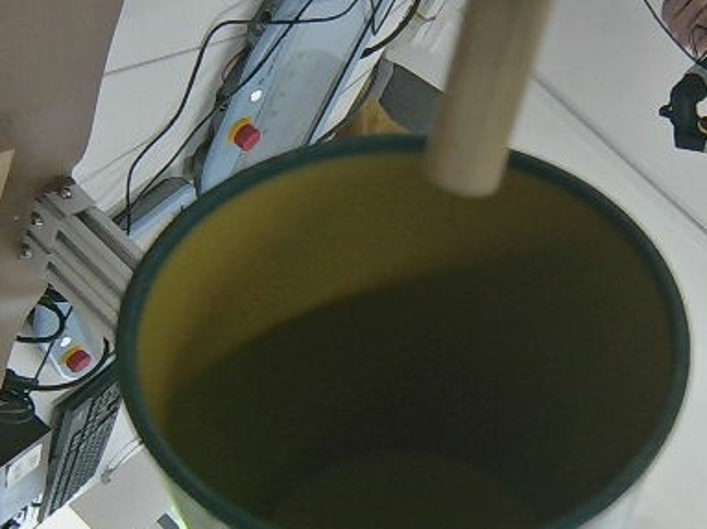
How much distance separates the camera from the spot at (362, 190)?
6 inches
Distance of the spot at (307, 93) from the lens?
40 inches
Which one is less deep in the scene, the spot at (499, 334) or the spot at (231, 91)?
the spot at (499, 334)
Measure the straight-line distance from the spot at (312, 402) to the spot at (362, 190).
2 inches
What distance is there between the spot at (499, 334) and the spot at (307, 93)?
35 inches
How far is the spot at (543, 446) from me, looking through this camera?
6 inches
